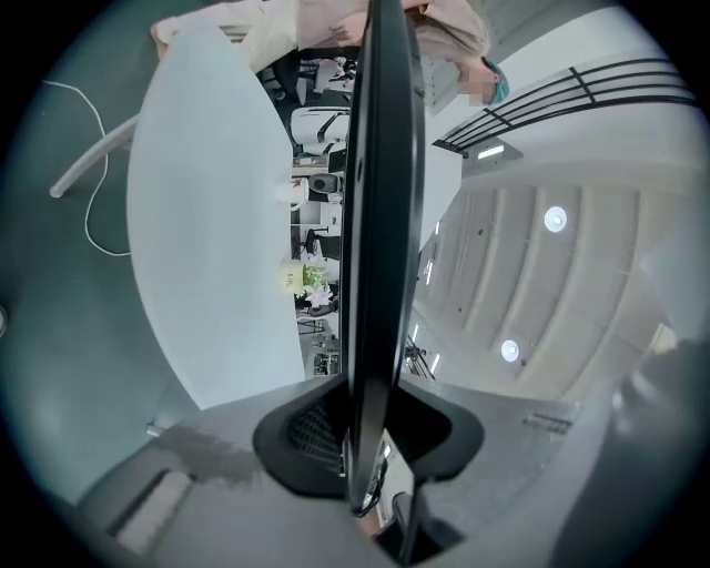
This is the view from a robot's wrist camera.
depth from camera for the spot at (490, 182)
Report lengths in m. Round it. Return JSON.
Answer:
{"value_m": 3.5}
Determine whether the spot seen at (382, 222) is positioned at a distance of less than 0.1 meters from the camera. Return JSON.
Answer:
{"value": true}
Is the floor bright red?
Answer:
No, the floor is a dark grey-green.
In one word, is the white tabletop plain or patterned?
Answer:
Plain
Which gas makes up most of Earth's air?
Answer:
Nitrogen
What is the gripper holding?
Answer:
It is holding a long, thin, flat black object seen edge-on.
